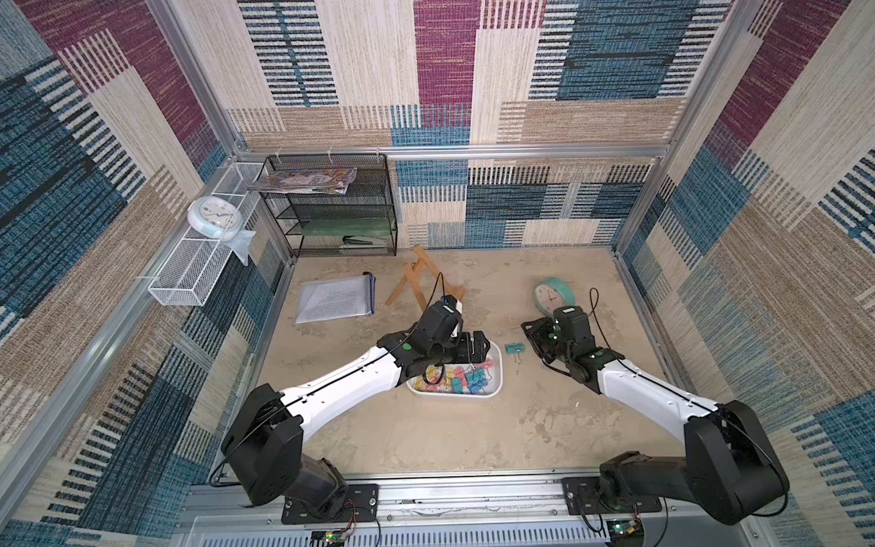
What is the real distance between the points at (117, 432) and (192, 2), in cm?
83.8
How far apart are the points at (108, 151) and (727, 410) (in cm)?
103.4
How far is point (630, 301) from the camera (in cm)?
109.4
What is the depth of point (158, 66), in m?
0.702
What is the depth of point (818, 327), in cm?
60.9
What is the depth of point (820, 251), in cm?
60.1
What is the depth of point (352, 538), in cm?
71.0
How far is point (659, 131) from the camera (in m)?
0.939
